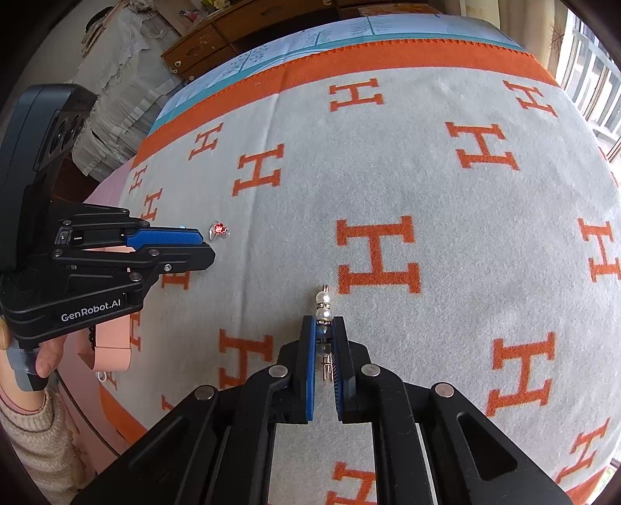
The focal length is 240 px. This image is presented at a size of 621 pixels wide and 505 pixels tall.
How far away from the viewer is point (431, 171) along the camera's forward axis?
0.131 meters

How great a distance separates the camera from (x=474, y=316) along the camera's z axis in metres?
0.105

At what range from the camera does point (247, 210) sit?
17.1cm

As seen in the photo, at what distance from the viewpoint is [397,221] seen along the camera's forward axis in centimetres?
13.2

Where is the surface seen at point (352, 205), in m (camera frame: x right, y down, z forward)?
(0.019, -0.038, 0.143)

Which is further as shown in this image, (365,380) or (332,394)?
(332,394)

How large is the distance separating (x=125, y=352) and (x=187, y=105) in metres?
0.393

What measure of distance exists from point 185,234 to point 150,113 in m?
1.427

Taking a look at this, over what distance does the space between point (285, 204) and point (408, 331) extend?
11.4 cm

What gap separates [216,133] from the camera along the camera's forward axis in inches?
8.66

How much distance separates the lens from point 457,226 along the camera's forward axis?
0.119 metres

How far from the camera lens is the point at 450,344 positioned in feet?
0.350

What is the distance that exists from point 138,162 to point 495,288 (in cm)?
51.0

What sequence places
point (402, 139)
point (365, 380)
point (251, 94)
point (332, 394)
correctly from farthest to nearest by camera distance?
point (251, 94), point (402, 139), point (332, 394), point (365, 380)

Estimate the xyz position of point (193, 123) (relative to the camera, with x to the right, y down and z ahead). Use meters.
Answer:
(-0.178, -0.200, 0.251)

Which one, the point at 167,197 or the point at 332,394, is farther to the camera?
the point at 167,197

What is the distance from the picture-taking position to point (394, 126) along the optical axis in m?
0.147

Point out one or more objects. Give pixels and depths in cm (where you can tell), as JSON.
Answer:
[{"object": "pearl pin", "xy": [323, 306], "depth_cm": 12.7}, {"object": "red-stone ring", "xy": [219, 229]}, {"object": "pink holder", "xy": [113, 349]}, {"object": "blanket", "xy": [446, 186], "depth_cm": 12.5}]
